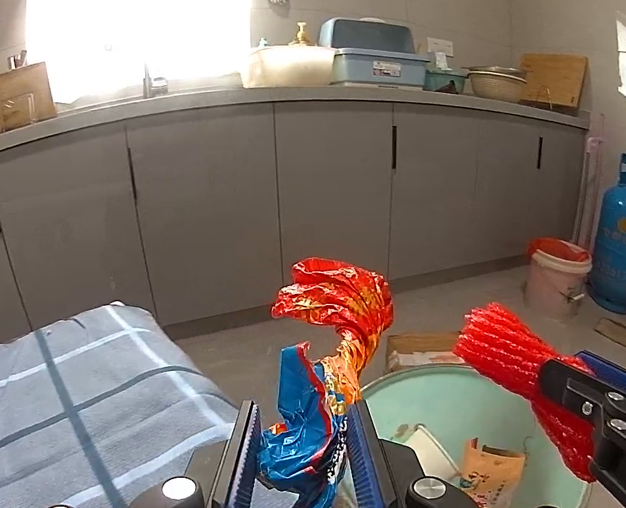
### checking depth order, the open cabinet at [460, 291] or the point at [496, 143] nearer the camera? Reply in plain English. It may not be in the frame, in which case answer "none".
none

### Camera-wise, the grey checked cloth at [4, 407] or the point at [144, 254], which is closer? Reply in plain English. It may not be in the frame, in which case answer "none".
Of the grey checked cloth at [4, 407] and the point at [144, 254], the camera is closer to the grey checked cloth at [4, 407].

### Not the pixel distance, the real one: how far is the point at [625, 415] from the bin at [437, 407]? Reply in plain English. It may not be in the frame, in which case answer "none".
From the point at [625, 415] to the bin at [437, 407] it is 30.3 cm.

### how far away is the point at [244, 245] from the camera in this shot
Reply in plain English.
The z-distance from the camera to the point at [244, 245] is 124.7 cm.

